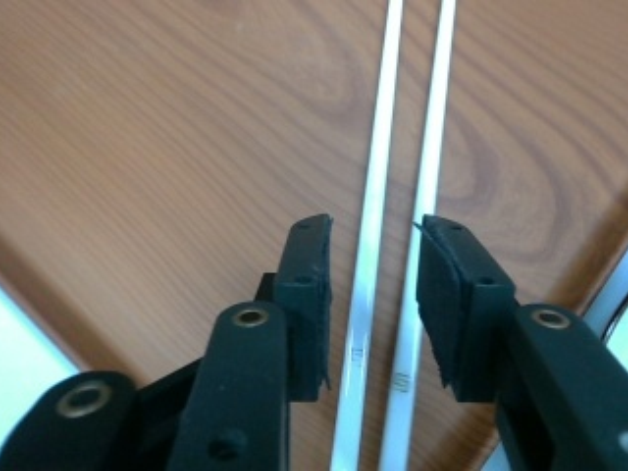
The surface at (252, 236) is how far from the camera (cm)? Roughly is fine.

14 cm

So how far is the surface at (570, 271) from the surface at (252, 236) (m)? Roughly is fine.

0.11 m

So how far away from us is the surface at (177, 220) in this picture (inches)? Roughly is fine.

6 in

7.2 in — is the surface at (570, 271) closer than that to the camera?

yes

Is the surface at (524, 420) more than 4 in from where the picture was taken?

no

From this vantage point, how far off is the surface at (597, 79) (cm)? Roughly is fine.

16 cm

